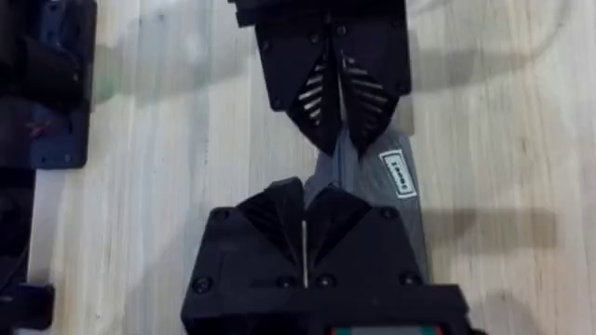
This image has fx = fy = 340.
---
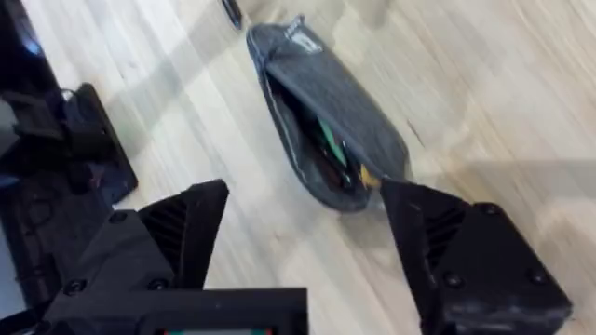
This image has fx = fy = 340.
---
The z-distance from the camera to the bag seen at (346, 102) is 32.8 cm.
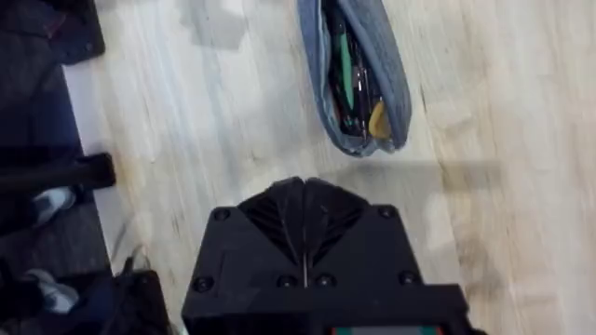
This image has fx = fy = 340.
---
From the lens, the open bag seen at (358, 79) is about 36.4 cm away.
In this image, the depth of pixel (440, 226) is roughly 38.5 cm.
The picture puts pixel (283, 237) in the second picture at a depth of 42.8 cm.
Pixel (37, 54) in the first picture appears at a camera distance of 33.3 cm.
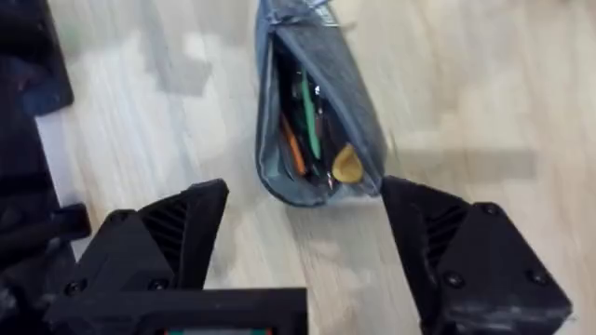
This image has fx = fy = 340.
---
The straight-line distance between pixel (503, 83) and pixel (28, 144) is 188.8 cm.
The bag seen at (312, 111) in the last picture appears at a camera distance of 34.9 cm.
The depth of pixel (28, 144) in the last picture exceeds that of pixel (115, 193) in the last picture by 110.6 cm.
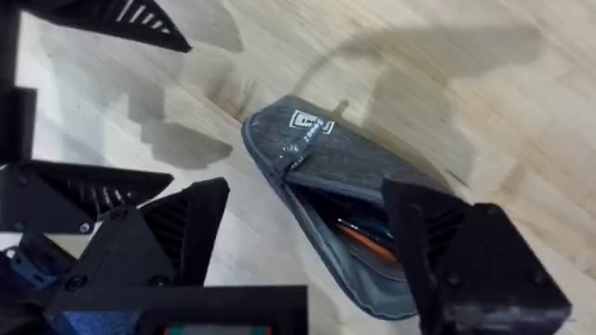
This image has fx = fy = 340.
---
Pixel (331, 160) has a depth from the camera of 26.2 cm.
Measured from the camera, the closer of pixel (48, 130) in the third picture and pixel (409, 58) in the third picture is pixel (409, 58) in the third picture.
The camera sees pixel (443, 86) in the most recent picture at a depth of 31.0 cm.
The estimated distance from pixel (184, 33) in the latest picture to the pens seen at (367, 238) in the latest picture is 27.6 cm.
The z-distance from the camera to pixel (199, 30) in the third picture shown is 42.5 cm.
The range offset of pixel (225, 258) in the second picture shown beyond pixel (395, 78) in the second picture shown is 9.3 cm.
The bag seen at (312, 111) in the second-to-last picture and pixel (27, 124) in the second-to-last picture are 174.1 cm apart.
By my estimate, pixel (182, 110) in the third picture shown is 43.5 cm from the camera.
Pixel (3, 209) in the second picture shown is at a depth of 210.6 cm.
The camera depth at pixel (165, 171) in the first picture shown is 35.3 cm.
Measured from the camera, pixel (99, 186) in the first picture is 37.1 cm away.
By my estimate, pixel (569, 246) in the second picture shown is 31.2 cm from the camera.
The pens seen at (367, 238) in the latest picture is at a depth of 33.4 cm.
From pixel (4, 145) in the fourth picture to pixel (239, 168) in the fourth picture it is 176.8 cm.
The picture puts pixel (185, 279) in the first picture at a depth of 33.3 cm.
